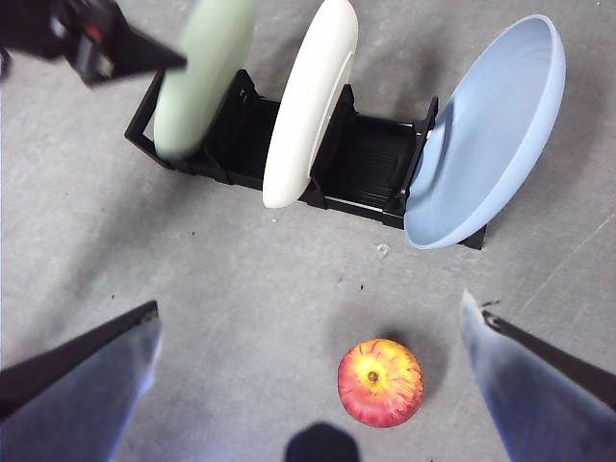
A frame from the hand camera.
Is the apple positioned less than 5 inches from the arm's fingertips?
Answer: no
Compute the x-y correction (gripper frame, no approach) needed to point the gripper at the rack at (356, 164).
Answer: To center the rack at (356, 164) on the tool axis, the gripper moves 1.8 inches right and 1.4 inches down.
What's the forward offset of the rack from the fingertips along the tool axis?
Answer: To be level with the rack, the gripper must still advance 14.3 inches.
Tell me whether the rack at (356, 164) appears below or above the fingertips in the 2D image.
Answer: The rack at (356, 164) appears above the fingertips in the 2D image.
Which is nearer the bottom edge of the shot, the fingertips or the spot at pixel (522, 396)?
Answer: The spot at pixel (522, 396) is nearer the bottom of the shot than the fingertips.
